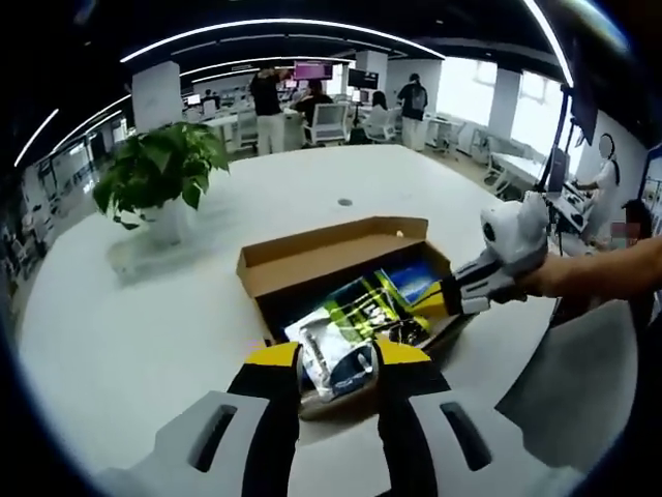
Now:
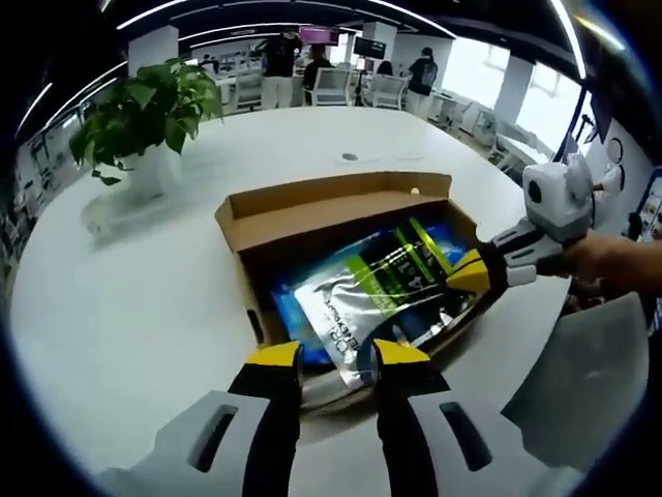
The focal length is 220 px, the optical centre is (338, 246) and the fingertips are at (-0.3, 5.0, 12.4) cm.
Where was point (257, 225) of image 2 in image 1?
[267, 272]
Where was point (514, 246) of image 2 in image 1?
[472, 279]
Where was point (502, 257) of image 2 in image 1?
[459, 289]
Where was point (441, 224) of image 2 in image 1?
[420, 262]
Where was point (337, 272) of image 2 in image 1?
[332, 309]
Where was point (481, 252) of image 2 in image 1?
[442, 284]
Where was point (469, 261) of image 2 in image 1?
[429, 294]
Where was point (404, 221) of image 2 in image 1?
[390, 262]
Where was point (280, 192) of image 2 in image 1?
[285, 243]
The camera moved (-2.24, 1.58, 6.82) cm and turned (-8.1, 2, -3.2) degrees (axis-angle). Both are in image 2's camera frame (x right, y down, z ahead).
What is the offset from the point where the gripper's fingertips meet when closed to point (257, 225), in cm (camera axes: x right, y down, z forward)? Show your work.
Same point in image 1: (267, 272)
Lens distortion: too large to triangulate
Depth by eye ≈ 26.7 cm
Right of the camera ≈ -10.5 cm
Down from the camera ≈ -2.7 cm
From the fingertips = (right, down, depth) - fingertips = (-10.5, -2.7, 26.7) - (-0.3, 5.0, 12.4) = (-10.2, -7.7, 14.3) cm
Between the fingers? no
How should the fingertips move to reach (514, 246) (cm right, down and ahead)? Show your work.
Same point in image 1: (472, 279)
Lens distortion: too large to triangulate
Depth by eye ≈ 17.8 cm
Right of the camera ≈ 18.7 cm
Down from the camera ≈ 0.0 cm
From the fingertips = (right, down, depth) - fingertips = (18.7, 0.0, 17.8) - (-0.3, 5.0, 12.4) = (19.0, -5.0, 5.4) cm
Between the fingers? no
